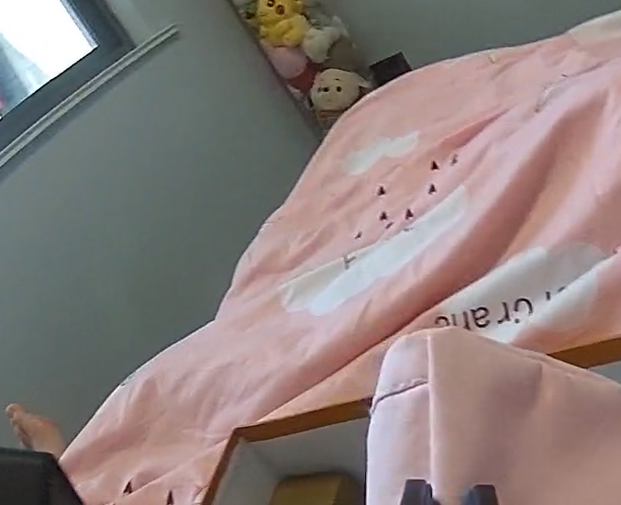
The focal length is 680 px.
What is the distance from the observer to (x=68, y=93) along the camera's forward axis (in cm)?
182.4

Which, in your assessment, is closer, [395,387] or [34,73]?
[395,387]

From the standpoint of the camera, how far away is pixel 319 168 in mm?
1072

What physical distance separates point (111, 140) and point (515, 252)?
1.480 m

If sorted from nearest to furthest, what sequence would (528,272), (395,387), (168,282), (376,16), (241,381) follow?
(395,387), (528,272), (241,381), (168,282), (376,16)

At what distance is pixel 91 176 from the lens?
5.722 ft

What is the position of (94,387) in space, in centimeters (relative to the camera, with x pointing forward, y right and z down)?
(162.3, -54.1, 31.3)

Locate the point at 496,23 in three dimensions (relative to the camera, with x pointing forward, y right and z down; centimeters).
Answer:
(202.1, 55.1, -72.9)

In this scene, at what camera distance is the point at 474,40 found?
6.881 ft

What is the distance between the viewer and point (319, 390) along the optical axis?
58.7 centimetres

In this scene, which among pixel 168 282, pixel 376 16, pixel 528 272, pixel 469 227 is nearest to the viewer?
pixel 528 272

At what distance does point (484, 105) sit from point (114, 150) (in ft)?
3.939

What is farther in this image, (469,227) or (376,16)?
(376,16)

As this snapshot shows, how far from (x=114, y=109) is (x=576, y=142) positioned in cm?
153.8

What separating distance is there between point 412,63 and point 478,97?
138.8 cm

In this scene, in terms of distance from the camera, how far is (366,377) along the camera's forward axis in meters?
0.571

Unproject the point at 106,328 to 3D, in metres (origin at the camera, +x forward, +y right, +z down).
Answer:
(1.689, -0.521, 0.178)

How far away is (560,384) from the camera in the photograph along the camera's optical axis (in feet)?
0.469

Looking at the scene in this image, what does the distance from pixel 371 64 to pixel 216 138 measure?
62.0cm

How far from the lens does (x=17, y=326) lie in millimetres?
1515

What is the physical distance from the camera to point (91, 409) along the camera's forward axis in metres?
1.600

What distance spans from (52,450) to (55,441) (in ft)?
0.048
